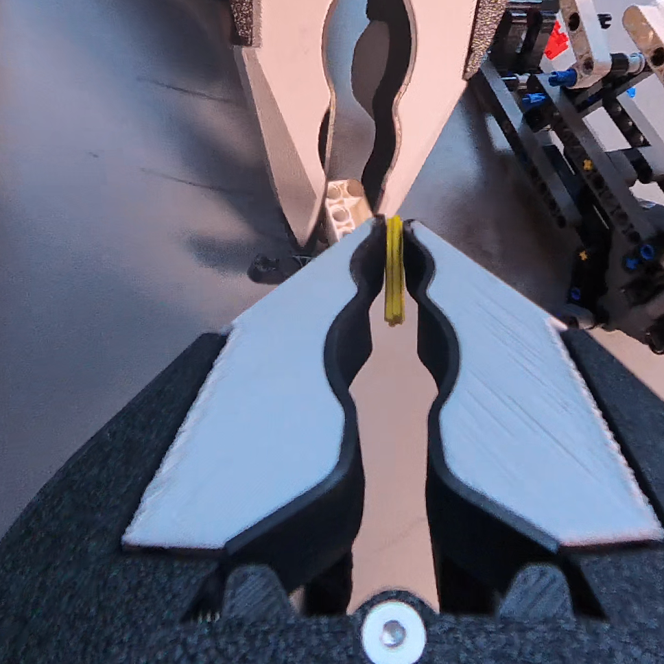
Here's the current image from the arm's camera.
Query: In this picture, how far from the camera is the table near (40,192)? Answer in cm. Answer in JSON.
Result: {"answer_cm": 17.8}
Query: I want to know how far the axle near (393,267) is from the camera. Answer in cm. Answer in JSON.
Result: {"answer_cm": 13.1}
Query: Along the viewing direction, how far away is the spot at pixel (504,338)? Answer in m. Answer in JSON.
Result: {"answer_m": 0.092}
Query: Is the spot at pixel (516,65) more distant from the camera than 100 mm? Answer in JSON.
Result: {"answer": true}
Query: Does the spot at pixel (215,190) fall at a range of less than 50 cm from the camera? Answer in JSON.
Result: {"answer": true}
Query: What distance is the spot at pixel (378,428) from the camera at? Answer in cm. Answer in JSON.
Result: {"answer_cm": 18.2}
